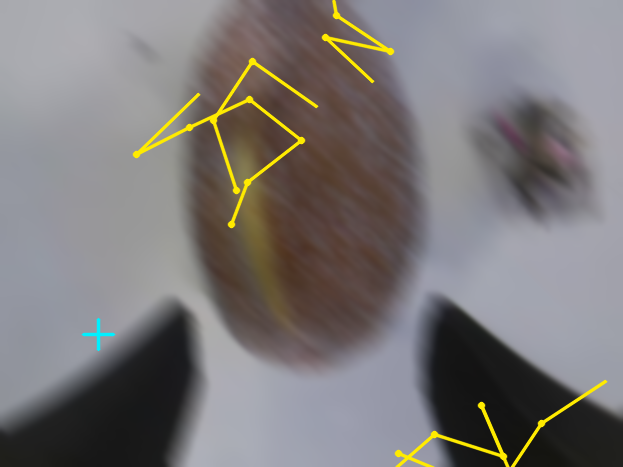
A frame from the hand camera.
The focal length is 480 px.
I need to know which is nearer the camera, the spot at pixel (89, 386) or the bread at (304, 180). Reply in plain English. That would be the spot at pixel (89, 386).
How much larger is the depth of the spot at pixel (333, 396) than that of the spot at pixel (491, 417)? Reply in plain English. 4.2 inches, approximately.
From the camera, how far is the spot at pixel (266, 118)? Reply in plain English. 4.2 inches from the camera.
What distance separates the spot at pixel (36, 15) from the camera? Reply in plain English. It's about 5.6 inches away.
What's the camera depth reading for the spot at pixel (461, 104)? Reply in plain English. Looks like 6.8 inches.
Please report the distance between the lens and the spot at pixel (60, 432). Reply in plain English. 2.6 inches, roughly.
